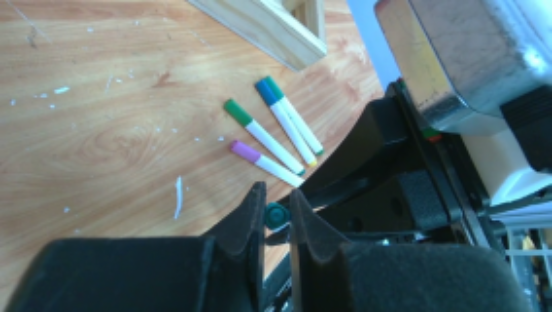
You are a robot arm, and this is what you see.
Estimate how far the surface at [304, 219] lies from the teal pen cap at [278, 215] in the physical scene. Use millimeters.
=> 31
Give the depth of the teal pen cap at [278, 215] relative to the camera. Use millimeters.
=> 127
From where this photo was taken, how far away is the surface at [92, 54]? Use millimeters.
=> 201
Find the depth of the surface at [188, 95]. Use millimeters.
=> 253
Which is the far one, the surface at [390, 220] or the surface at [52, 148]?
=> surface at [52, 148]
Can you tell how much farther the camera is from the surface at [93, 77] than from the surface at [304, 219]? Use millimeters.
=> 101
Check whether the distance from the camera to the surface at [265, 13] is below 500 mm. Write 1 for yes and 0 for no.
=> 1
